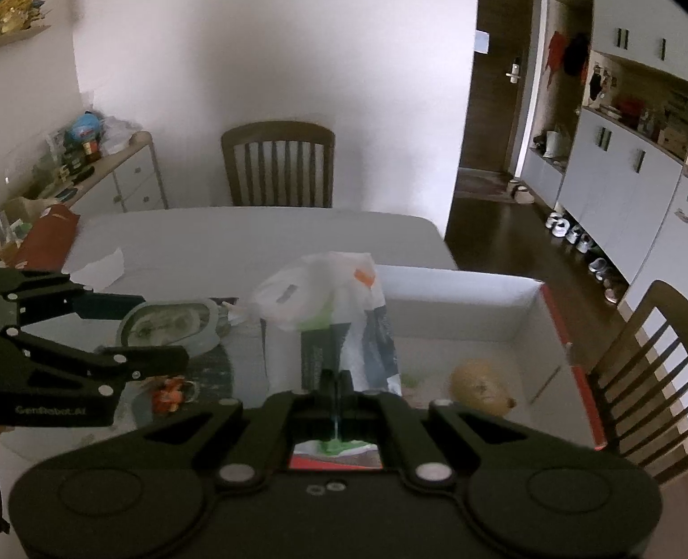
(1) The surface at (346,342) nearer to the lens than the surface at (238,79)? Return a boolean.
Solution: True
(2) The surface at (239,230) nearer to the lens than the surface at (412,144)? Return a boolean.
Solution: True
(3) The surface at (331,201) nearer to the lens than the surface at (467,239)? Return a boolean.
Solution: True
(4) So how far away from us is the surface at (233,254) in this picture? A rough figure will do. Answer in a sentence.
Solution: In camera coordinates, the surface at (233,254) has a depth of 55 centimeters.
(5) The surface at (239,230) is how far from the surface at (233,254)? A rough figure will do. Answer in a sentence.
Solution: The distance of the surface at (233,254) from the surface at (239,230) is about 8 centimeters.
